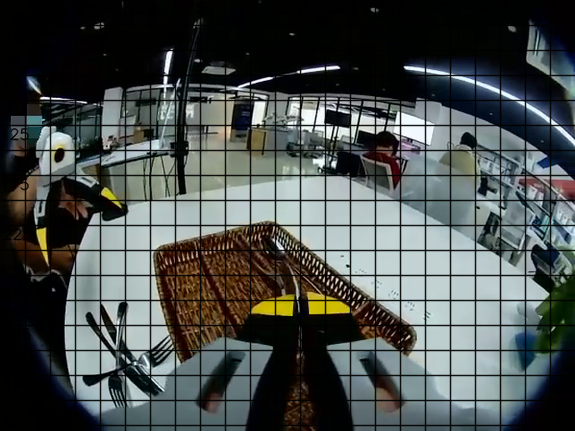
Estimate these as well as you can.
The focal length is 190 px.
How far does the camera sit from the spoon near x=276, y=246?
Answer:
0.363 metres
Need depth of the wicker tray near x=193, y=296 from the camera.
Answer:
0.241 metres
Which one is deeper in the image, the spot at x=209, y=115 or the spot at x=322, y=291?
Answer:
the spot at x=209, y=115
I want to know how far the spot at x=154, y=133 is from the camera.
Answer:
4.011 metres
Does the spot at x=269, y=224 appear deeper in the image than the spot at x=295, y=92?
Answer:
no
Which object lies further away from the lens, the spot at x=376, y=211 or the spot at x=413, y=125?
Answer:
the spot at x=413, y=125
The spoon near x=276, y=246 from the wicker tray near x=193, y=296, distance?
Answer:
0.184 metres
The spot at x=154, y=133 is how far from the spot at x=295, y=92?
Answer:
4.521 metres
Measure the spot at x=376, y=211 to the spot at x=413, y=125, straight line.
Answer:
2.387 metres
